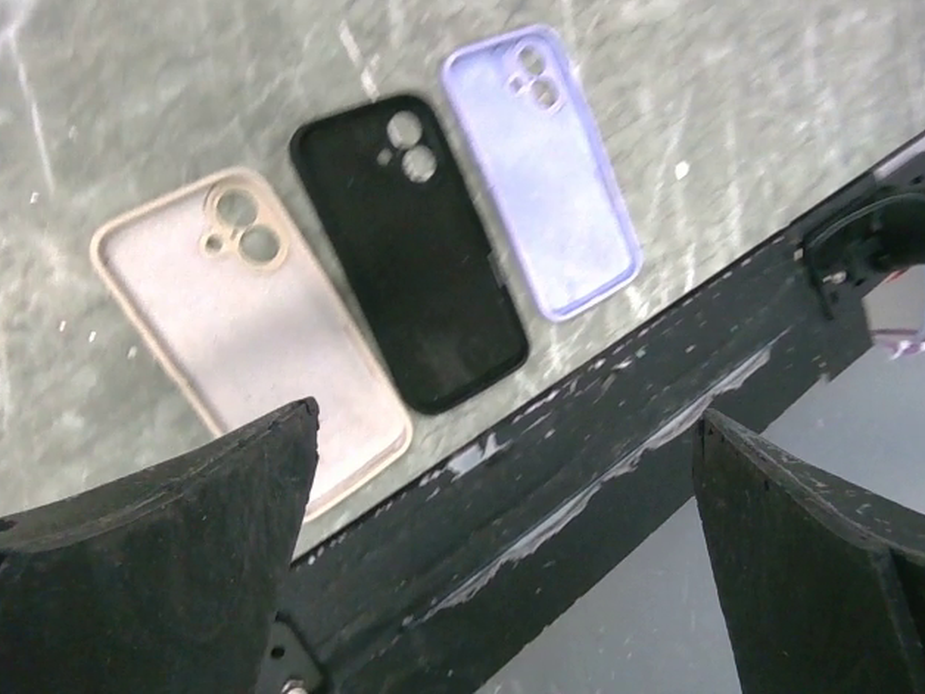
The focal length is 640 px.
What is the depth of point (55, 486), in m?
0.25
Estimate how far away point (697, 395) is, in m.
0.42
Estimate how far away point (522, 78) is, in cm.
34.7
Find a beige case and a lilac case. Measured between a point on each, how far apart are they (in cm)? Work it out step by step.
Beige case: at (230, 302), depth ≈ 28.0 cm
Lilac case: at (511, 89), depth ≈ 34.4 cm
Difference across the image ≈ 17.1 cm
Depth difference = 34.4 - 28.0 = 6.4 cm
Total distance = √(difference across the image² + depth difference²) = √(17.1² + 6.4²) = 18.3 cm
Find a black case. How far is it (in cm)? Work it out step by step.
Pixel: (404, 226)
Edges: (351, 110), (479, 390)
Apparent span = √((479 - 351)² + (390 - 110)²) = 308 px
Actual span ≈ 15.2 cm
Distance from the camera = focal length × actual span / apparent span = 640 × 15.2 / 308 = 31.6 cm
